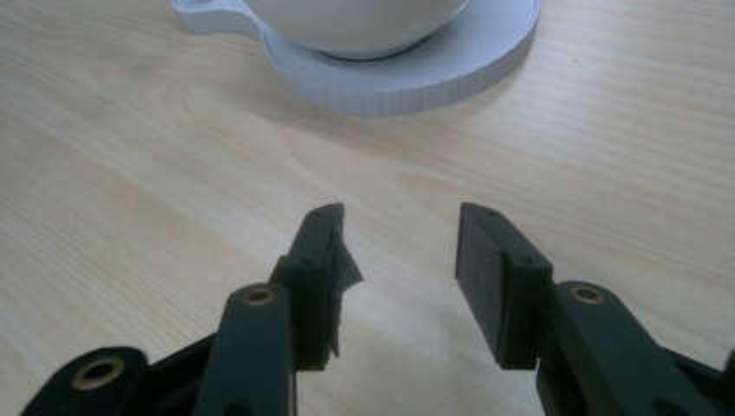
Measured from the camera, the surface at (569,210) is 5.8 inches away.
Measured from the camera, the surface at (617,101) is 6.9 inches away.
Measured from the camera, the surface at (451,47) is 7.6 inches away.
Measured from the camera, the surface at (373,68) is 7.6 inches away.
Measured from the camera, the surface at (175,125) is 8.4 inches away.
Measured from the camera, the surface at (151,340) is 5.4 inches away.
